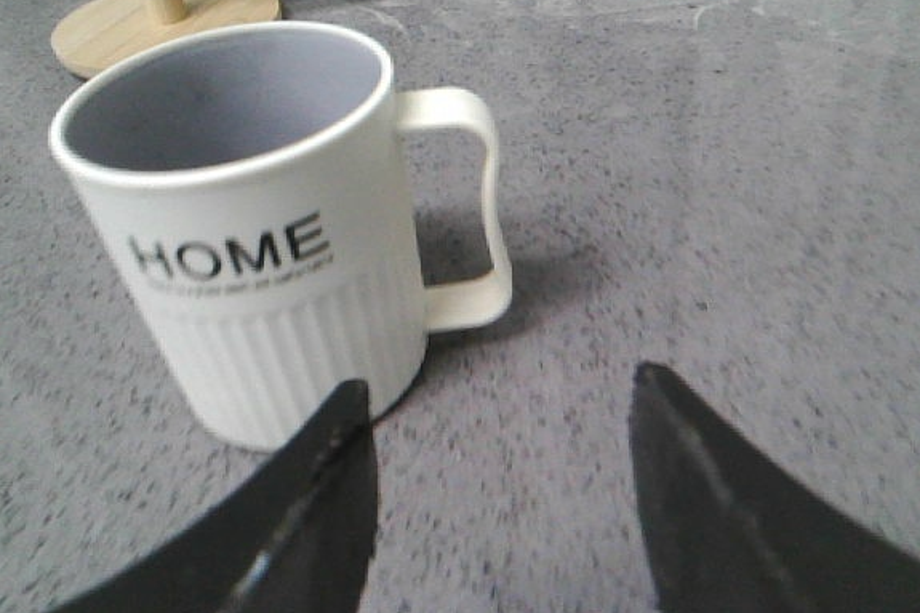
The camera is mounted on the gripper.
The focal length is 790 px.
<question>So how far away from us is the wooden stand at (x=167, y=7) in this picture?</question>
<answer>44.7 cm</answer>
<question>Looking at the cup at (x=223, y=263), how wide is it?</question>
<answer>10.3 cm</answer>
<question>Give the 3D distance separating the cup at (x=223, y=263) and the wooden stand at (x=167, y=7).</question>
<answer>31.8 cm</answer>
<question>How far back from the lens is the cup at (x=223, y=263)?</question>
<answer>18.2 cm</answer>
